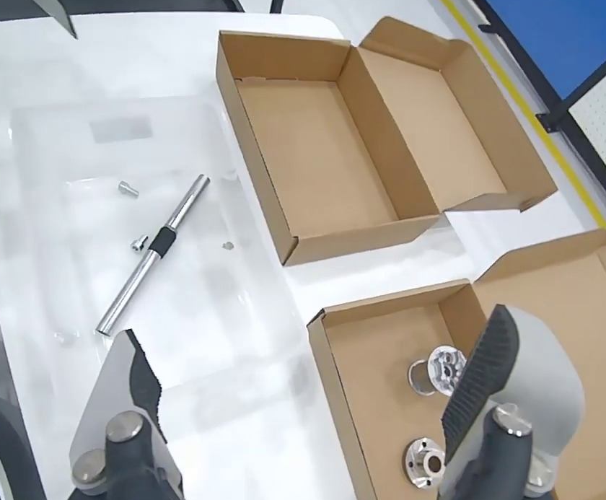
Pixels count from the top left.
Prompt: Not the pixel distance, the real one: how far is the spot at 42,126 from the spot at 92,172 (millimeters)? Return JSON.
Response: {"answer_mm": 77}

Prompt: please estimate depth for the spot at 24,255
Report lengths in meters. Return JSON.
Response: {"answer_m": 0.344}

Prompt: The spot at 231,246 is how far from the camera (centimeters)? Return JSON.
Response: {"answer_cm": 42.2}

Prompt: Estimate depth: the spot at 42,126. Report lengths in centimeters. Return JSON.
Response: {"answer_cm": 41.1}

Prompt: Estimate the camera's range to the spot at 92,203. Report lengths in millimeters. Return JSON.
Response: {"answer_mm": 395}

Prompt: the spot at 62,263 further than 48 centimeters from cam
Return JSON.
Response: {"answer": false}

